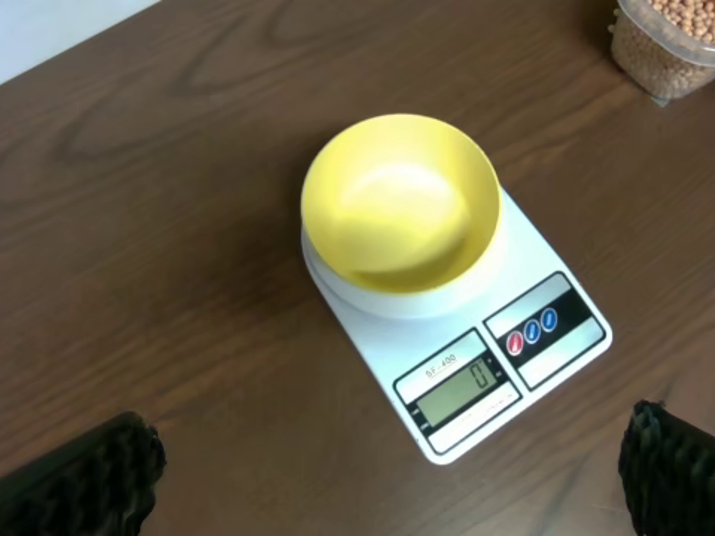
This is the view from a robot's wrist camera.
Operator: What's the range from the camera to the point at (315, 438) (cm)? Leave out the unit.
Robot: 32.7
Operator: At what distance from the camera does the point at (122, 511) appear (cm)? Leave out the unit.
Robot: 8.8
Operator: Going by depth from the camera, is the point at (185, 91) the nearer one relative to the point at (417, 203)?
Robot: no
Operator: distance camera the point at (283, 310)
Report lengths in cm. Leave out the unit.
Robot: 35.9
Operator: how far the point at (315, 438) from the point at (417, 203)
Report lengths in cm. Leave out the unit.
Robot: 17.4
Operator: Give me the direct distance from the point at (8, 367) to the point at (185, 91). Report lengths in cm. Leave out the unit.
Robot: 25.7
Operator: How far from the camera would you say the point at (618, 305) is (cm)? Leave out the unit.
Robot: 33.7
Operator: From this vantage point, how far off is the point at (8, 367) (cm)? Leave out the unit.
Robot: 36.4
